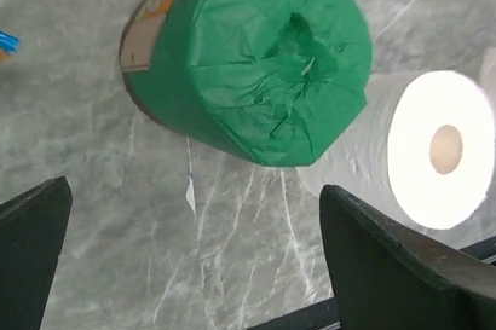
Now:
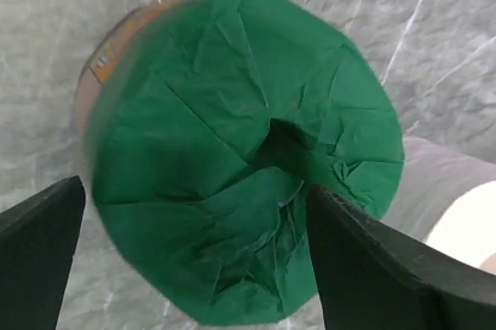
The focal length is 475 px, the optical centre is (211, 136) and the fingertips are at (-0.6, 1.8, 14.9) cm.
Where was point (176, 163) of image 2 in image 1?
[240, 35]
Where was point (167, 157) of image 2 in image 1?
[234, 31]
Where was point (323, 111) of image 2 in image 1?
[319, 9]
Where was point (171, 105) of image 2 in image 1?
out of view
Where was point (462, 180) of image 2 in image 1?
[407, 79]
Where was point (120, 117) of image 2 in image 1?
[201, 6]
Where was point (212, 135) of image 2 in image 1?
[259, 17]
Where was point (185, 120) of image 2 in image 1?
[242, 5]
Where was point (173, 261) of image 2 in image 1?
[243, 105]
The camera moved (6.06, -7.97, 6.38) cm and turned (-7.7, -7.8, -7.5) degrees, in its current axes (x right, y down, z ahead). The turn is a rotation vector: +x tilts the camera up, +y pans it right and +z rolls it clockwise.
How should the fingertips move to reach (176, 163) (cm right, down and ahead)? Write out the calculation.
Match in image 1: (240, 35)
Lens distortion: small
Without the rotation = (240, 35) rotated by (7.7, 7.8, 7.5) degrees = (326, -27)
Parallax in y = -27 - 163 = -190 px
Pixels from centre = -27 - 136 = -163 px
Depth = (focal length * move down - pixels from centre * move ahead) / parallax = (475 * (-7.97) - (-163) * 6.38) / (-190) = (-3785.75 - (-1039.94)) / (-190) = -2745.81 / (-190) = 14.5 cm
Right of the camera = (x - centre x) * depth / focal length = (176 - 211) * 14.5 / 475 = -1.1 cm
Down from the camera = (y - centre y) * depth / focal length = (163 - 136) * 14.5 / 475 = 0.8 cm
From the fingertips = (right, down, depth) - fingertips = (-1.1, 0.8, 14.5) - (-0.6, 1.8, 14.9) = (-0.5, -1.0, -0.4) cm
Between the fingers? yes
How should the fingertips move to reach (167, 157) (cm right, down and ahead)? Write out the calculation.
Match in image 1: (234, 31)
Lens distortion: small
Without the rotation = (234, 31) rotated by (7.7, 7.8, 7.5) degrees = (321, -32)
Parallax in y = -32 - 157 = -189 px
Pixels from centre = -32 - 136 = -168 px
Depth = (focal length * move down - pixels from centre * move ahead) / parallax = (475 * (-7.97) - (-168) * 6.38) / (-189) = (-3785.75 - (-1071.84)) / (-189) = -2713.91 / (-189) = 14.4 cm
Right of the camera = (x - centre x) * depth / focal length = (167 - 211) * 14.4 / 475 = -1.3 cm
Down from the camera = (y - centre y) * depth / focal length = (157 - 136) * 14.4 / 475 = 0.6 cm
From the fingertips = (right, down, depth) - fingertips = (-1.3, 0.6, 14.4) - (-0.6, 1.8, 14.9) = (-0.7, -1.2, -0.5) cm
Between the fingers? maybe
